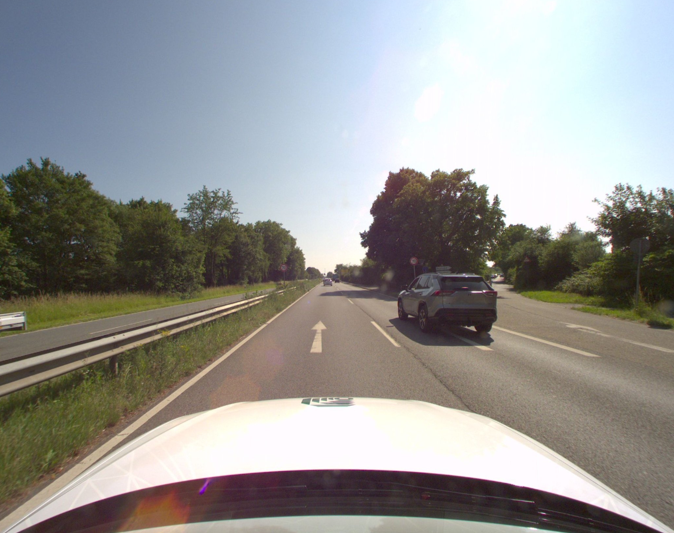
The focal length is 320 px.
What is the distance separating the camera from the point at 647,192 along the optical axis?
1865cm

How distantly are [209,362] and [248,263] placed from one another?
53.5m

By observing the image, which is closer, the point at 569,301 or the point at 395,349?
the point at 395,349

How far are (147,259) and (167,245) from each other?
2.26 meters

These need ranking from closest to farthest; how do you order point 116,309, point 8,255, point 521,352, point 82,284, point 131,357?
1. point 131,357
2. point 521,352
3. point 116,309
4. point 8,255
5. point 82,284

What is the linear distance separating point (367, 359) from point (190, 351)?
129 inches

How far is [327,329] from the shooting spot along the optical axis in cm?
953

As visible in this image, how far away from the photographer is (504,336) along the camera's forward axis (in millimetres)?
7994

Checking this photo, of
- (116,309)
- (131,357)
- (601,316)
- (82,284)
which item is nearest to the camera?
(131,357)

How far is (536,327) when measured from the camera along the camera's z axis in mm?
10220

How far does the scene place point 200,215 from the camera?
42285mm

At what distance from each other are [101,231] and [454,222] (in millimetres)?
35222

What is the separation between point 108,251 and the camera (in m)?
32.0

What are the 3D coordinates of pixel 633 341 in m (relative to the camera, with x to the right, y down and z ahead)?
(7.16, 1.80, 7.99)

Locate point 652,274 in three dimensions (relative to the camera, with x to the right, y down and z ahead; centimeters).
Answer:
(1462, 41, 1550)

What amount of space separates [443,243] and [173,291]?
92.2ft

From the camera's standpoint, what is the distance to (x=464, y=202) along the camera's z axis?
3077 centimetres

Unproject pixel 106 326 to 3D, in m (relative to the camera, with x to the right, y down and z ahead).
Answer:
(-9.97, 2.53, 13.14)

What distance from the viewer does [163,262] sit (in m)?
27.4

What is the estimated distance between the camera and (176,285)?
2985 centimetres

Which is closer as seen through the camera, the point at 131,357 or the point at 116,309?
the point at 131,357

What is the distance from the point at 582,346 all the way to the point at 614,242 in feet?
51.2

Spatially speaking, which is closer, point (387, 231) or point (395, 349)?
point (395, 349)
